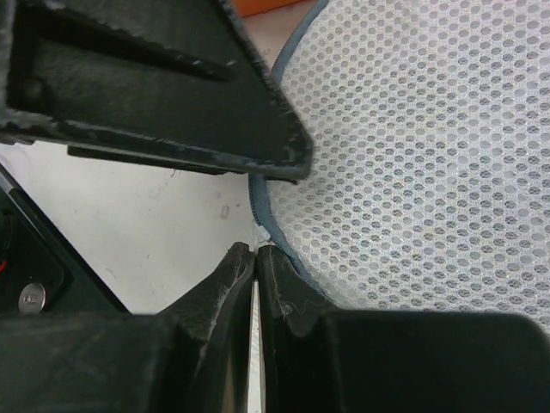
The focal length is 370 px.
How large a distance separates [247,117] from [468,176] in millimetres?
72

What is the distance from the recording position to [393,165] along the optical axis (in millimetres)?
128

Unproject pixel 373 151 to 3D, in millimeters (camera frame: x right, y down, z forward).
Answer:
(35, -19, 132)

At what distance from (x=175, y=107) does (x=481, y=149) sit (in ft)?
0.310

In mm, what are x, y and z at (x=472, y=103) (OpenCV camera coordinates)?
(66, -34, 126)

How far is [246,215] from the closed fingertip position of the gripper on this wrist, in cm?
13.6

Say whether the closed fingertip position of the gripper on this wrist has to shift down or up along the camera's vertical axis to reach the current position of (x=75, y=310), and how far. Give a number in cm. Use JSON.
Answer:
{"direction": "down", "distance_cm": 6.9}

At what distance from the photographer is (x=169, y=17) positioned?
0.091 m

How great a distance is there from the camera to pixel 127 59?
0.090 m

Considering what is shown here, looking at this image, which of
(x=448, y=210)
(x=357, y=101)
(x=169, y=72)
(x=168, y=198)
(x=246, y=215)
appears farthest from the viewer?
(x=168, y=198)

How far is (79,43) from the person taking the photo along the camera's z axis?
8.4 cm

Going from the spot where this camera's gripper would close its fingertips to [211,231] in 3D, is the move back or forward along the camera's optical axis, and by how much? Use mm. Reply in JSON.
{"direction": "forward", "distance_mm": 140}

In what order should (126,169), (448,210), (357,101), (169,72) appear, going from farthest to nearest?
(126,169) → (357,101) → (448,210) → (169,72)

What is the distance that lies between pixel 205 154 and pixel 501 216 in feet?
0.293

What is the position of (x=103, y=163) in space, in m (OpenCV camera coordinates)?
(-0.161, -0.040, 0.343)

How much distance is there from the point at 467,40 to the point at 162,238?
0.247 m

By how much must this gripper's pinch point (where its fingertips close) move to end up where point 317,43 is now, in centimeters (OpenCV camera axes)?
(2.5, -8.4, 0.1)

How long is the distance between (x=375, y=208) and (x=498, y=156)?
0.131ft

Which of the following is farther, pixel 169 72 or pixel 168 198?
pixel 168 198

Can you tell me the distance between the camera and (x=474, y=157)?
11.9cm

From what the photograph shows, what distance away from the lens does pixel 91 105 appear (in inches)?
3.37

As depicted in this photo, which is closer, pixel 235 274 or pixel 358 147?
pixel 235 274

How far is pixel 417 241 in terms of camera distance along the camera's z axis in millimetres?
119

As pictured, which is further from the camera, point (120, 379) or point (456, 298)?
point (456, 298)

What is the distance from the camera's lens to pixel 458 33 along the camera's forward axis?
0.431 ft

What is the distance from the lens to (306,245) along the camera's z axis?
0.419ft

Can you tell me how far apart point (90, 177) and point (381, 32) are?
0.971 ft
